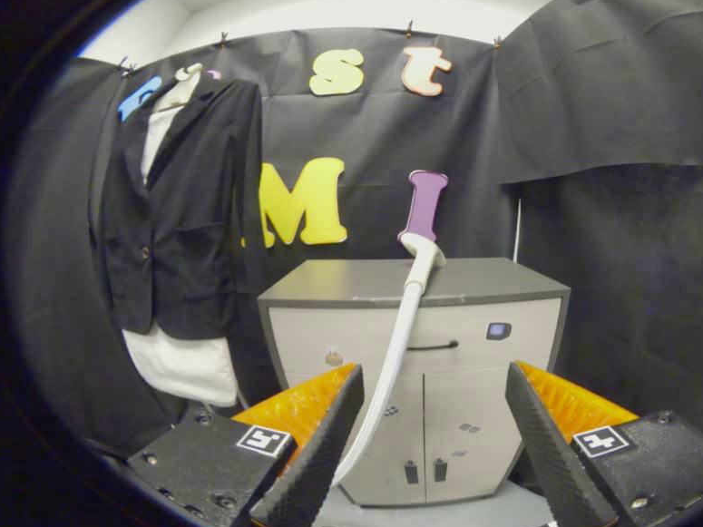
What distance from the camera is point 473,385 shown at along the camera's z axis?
46.2 centimetres

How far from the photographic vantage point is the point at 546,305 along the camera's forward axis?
1.306ft

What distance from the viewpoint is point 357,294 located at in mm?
450

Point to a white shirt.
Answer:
[183,365]

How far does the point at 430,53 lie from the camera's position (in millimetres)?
789

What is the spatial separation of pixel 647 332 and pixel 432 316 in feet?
1.483

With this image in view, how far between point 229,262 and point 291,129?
0.625 m

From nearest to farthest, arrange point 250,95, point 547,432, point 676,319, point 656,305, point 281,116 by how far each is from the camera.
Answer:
1. point 547,432
2. point 676,319
3. point 656,305
4. point 250,95
5. point 281,116

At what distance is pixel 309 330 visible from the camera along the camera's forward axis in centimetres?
45.4

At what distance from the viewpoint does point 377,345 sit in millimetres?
444

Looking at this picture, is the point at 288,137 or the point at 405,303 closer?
the point at 405,303

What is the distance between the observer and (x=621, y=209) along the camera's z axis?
0.396m

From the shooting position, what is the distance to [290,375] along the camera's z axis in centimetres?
49.1

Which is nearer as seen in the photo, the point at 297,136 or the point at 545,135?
the point at 545,135

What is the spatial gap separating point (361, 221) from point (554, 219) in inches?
23.44

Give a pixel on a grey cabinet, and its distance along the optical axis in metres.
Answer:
[414,376], 0.465 metres

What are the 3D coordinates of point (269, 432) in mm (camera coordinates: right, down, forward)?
(-33, 63, 80)

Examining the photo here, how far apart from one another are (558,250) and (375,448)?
29.59 inches

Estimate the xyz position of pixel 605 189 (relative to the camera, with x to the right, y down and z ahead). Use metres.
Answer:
(0.538, -0.192, 0.437)
